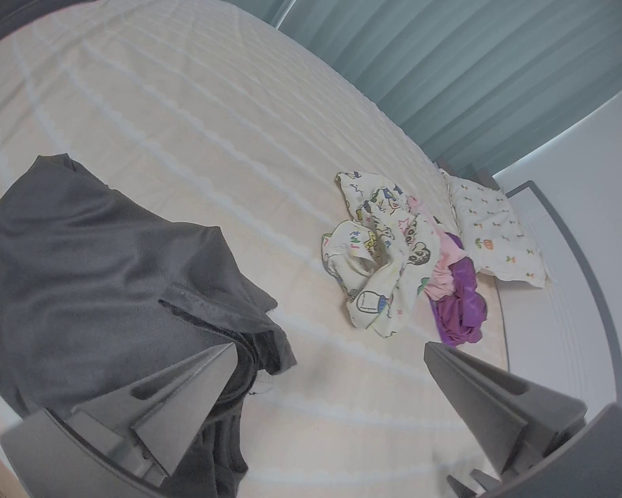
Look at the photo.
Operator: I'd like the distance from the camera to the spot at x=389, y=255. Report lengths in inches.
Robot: 8.8 in
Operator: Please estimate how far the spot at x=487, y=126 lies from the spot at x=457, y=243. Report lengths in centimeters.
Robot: 130.7 cm
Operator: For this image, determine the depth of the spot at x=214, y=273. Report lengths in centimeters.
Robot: 16.5 cm
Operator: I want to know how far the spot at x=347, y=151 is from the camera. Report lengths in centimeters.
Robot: 43.7 cm
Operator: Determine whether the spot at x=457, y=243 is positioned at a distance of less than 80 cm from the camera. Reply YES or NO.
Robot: YES
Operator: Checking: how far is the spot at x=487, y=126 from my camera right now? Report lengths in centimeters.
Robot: 92.6 cm
